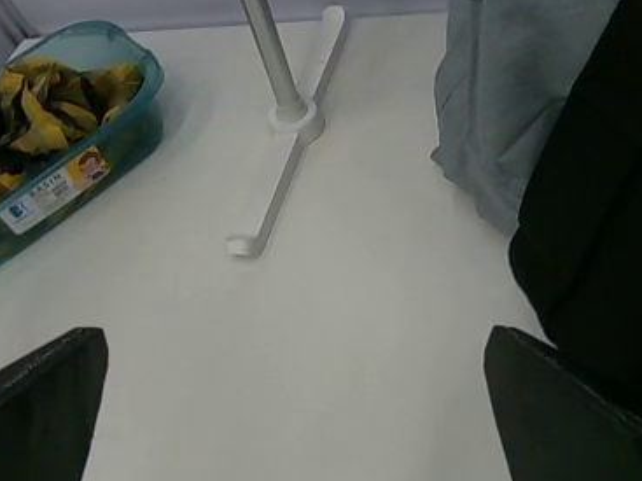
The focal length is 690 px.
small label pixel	(48,193)
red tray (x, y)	Not in frame
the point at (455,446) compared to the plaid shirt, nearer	Not in this picture
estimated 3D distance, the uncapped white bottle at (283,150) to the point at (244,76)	Uncapped white bottle not visible
